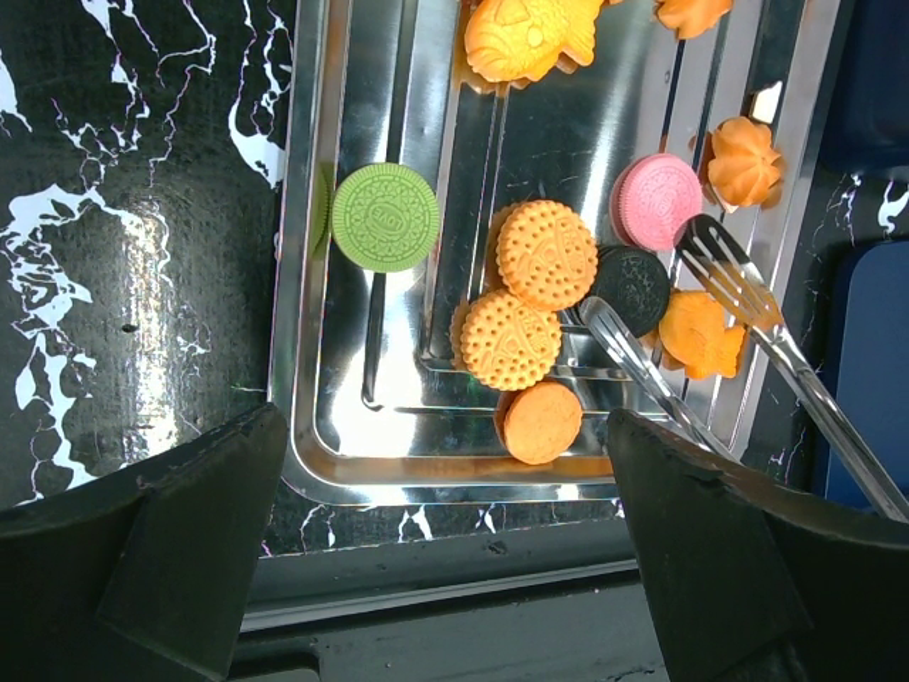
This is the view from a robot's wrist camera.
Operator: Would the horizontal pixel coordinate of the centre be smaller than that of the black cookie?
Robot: yes
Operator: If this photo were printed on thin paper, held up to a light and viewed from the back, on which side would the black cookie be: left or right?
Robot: left
